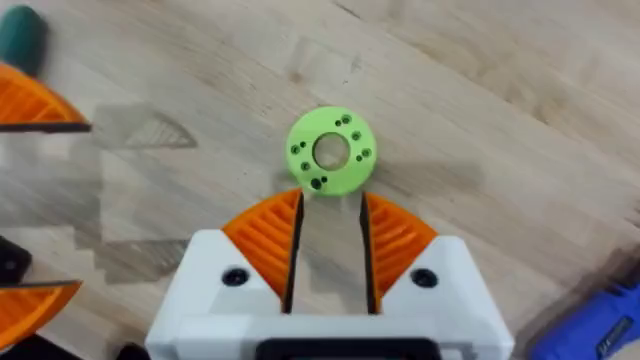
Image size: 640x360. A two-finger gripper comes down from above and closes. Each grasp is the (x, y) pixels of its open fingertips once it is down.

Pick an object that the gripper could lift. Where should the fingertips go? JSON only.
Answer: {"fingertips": [[327, 159], [334, 89]]}

